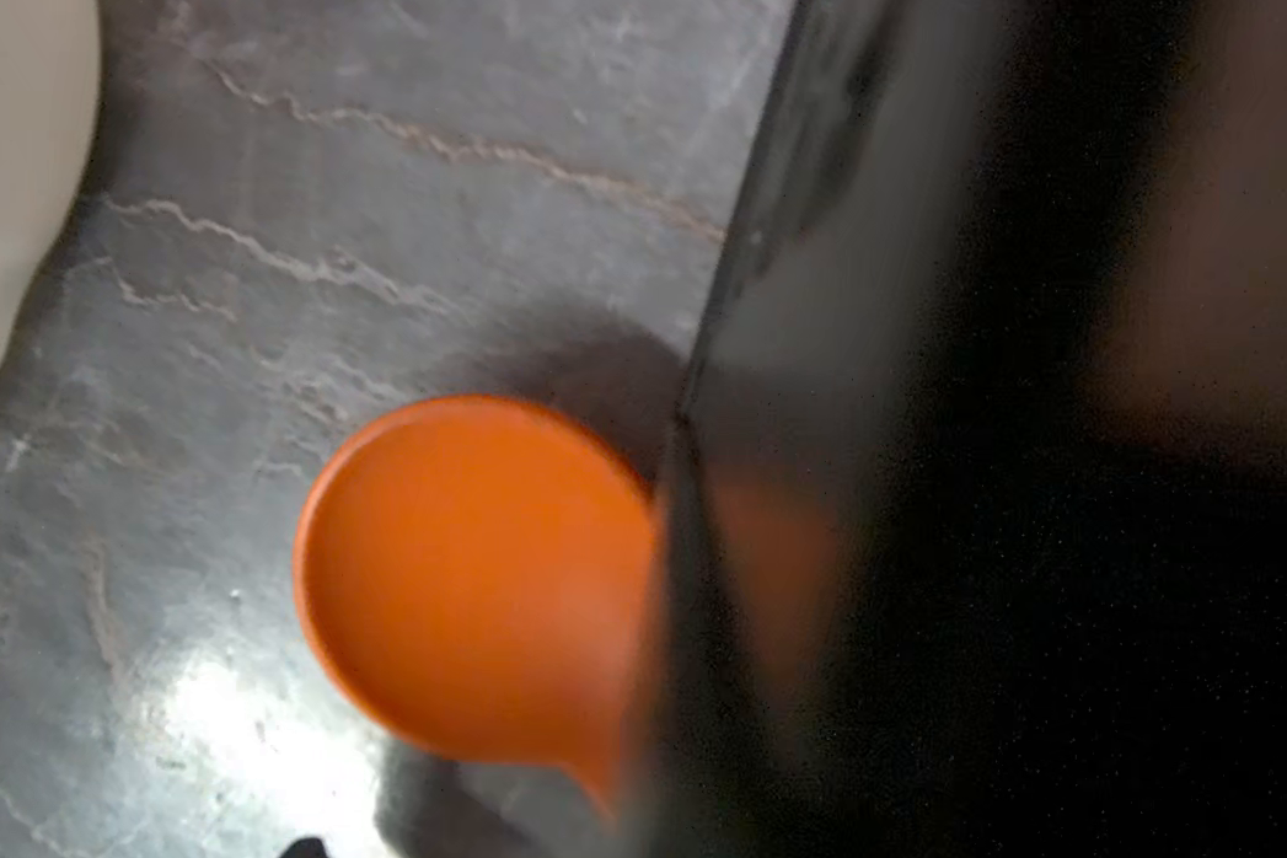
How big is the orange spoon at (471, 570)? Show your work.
True size: about 4.1 cm
Opposite edges: (437, 754), (504, 399)
Size in pixels = sqrt((504 - 437)^2 + (754 - 399)^2) = 361 px
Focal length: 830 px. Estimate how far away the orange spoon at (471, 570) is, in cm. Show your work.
Distance from the camera = focal length * true size / size in pixels = 830 * 4.1 / 361 = 9.4 cm
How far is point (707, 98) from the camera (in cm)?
9.8
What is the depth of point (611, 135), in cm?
9.9
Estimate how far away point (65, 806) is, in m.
0.113
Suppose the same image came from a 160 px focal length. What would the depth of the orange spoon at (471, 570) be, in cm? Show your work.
Distance from the camera = focal length * true size / size in pixels = 160 * 4.1 / 361 = 1.8 cm
